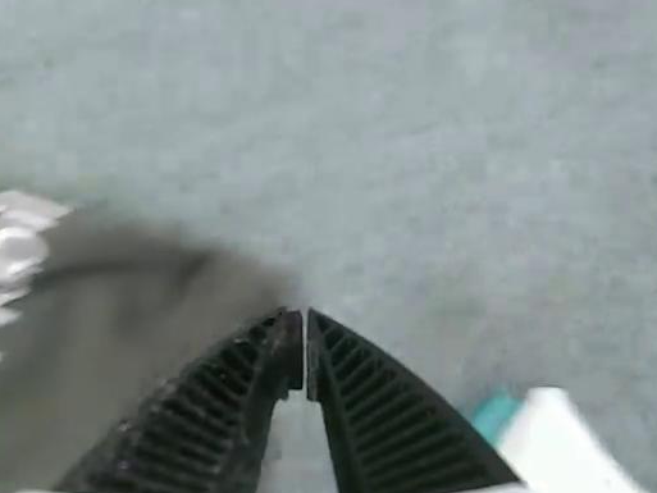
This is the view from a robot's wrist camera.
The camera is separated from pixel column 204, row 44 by 196 millimeters.
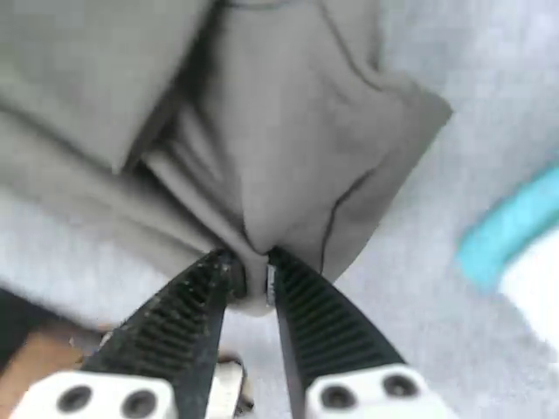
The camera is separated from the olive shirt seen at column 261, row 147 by 144 millimeters.
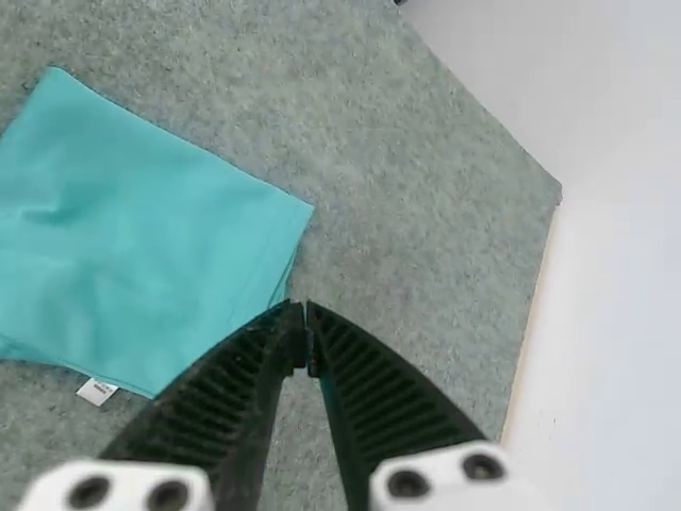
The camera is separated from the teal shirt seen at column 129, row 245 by 280 millimeters.
